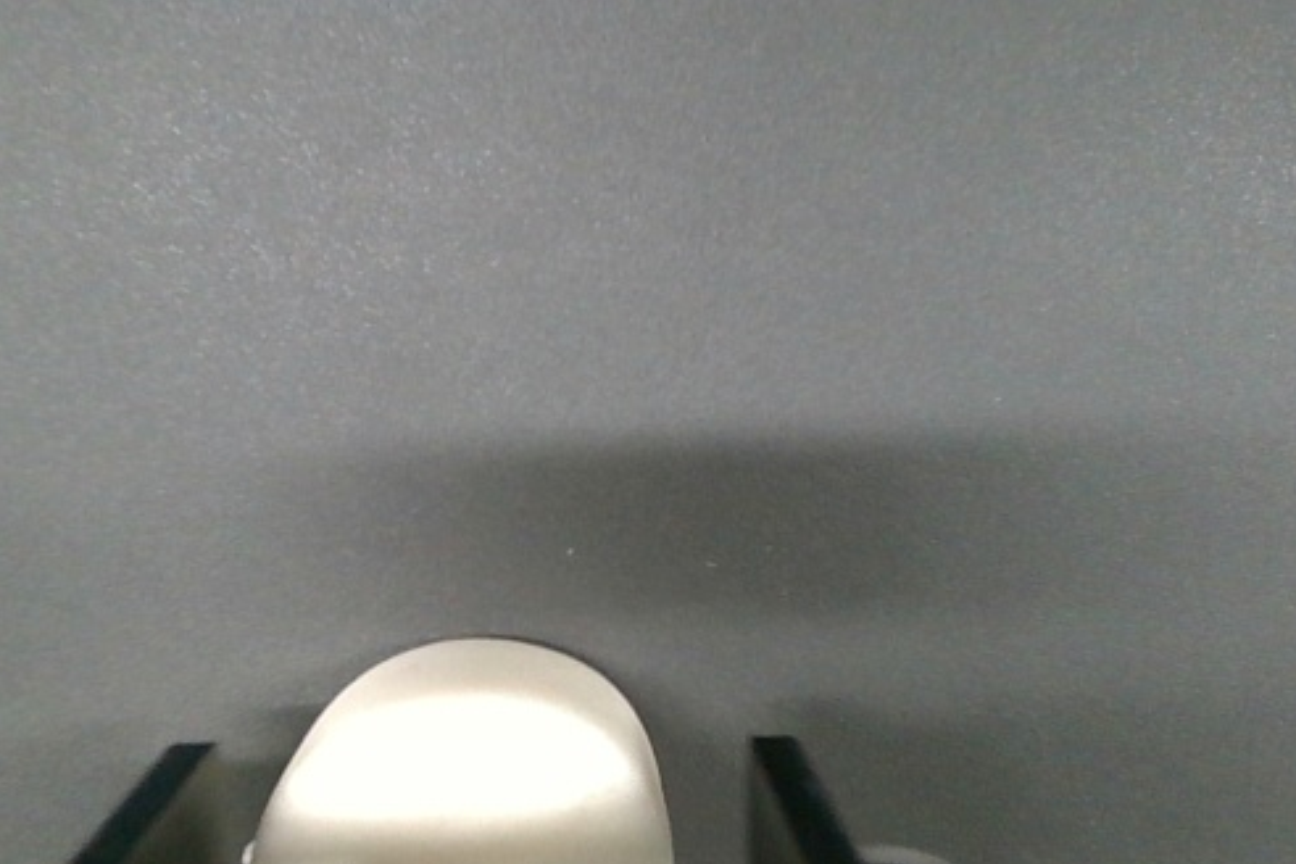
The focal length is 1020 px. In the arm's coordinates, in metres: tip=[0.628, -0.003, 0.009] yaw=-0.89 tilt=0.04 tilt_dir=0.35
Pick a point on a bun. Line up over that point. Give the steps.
Bun: pixel (470, 844)
Going straight down, the gripper lands at: (489, 816)
Offset right in the picture ≈ -0.001 m
Offset up in the picture ≈ 0.003 m
Picture right, in the arm's axes = (cos(yaw), sin(yaw)) = (cos(-0.89), sin(-0.89)) = (0.629, -0.777)
Picture up, in the arm's axes = (-sin(yaw), cos(yaw)) = (0.777, 0.629)
Move = offset right * picture right + offset up * picture up = -0.001 * (0.629, -0.777) + 0.003 * (0.777, 0.629) = (0.002, 0.003) m
Goal = tip + move = (0.628, -0.003) + (0.002, 0.003) = (0.630, 0.000) m
Length of the move = sqrt(0.002^2 + 0.003^2) = 0.004 m
Lined up before moving (within 0.02 m)? 0.004 < 0.02, so yes
